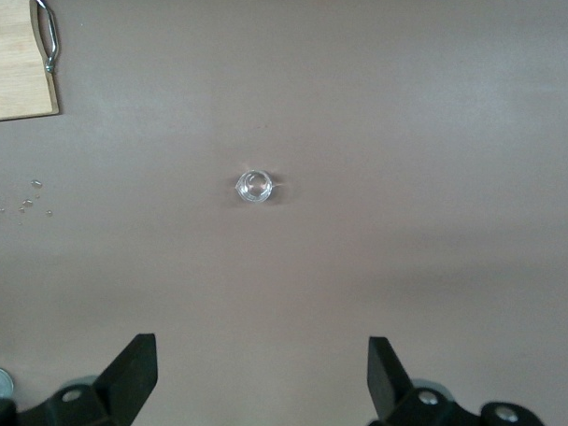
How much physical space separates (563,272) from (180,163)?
65.5 centimetres

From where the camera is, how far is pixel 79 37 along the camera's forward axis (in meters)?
0.546

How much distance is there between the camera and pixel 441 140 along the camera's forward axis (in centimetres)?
56.1

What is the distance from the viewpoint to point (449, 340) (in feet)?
2.014

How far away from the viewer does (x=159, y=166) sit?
575mm

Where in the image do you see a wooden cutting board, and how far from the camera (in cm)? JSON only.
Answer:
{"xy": [16, 57], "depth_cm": 53.6}

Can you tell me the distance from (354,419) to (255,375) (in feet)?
0.646

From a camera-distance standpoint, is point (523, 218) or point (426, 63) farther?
point (523, 218)

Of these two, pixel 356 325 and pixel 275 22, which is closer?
pixel 275 22

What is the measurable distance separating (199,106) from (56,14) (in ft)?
0.817

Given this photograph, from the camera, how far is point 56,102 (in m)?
0.557

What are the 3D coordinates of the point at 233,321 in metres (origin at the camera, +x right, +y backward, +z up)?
(-0.086, -0.615, -0.185)

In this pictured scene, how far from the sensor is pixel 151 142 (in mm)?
569

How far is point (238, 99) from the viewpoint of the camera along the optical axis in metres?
0.556

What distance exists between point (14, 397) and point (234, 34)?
727mm

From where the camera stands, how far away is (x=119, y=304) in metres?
0.613

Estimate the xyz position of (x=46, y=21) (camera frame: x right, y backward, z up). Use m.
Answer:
(-0.355, -0.539, 0.287)

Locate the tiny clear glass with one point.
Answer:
(254, 185)
